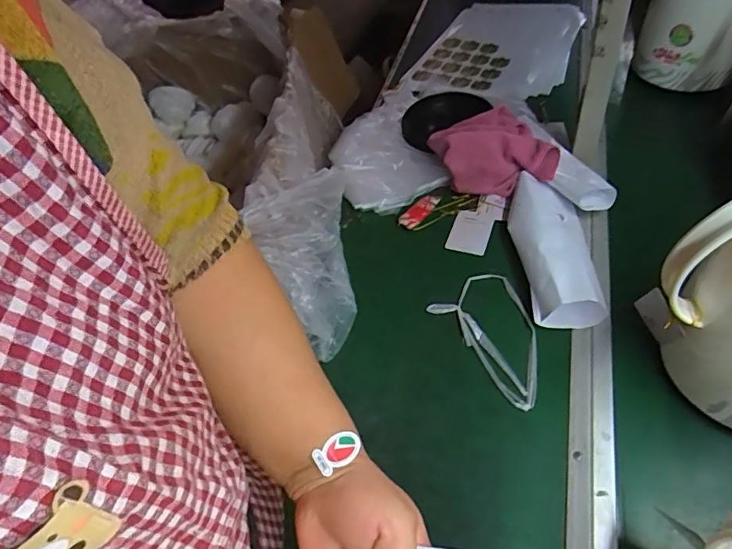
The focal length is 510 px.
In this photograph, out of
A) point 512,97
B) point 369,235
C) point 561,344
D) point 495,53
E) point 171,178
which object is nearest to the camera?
point 171,178

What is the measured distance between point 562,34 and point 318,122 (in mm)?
500

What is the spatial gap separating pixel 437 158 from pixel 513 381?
0.352 meters

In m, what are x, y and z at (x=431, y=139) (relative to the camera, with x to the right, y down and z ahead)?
(0.090, -0.185, 0.695)

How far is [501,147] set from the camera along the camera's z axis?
664 millimetres

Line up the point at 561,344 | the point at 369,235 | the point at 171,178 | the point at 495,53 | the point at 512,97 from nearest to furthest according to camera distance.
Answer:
the point at 171,178, the point at 561,344, the point at 369,235, the point at 512,97, the point at 495,53

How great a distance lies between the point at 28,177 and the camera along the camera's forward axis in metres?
0.194

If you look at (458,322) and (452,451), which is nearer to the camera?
(452,451)

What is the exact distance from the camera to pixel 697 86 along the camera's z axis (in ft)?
2.544

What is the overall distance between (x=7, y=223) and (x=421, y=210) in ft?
1.726

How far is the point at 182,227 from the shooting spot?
328 mm

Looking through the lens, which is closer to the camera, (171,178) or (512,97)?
(171,178)

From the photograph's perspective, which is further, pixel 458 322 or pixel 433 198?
pixel 433 198

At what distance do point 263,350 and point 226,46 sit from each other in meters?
0.871

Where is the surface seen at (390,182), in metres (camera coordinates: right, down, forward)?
(0.035, -0.129, 0.719)

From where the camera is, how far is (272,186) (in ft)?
1.997

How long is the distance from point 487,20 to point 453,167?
546 millimetres

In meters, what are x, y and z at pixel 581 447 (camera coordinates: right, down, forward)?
(0.198, 0.159, 0.455)

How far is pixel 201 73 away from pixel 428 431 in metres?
0.944

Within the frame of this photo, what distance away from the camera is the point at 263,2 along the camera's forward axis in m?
0.949

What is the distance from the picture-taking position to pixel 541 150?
641mm

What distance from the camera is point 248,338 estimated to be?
343 mm

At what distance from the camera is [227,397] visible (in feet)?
1.112
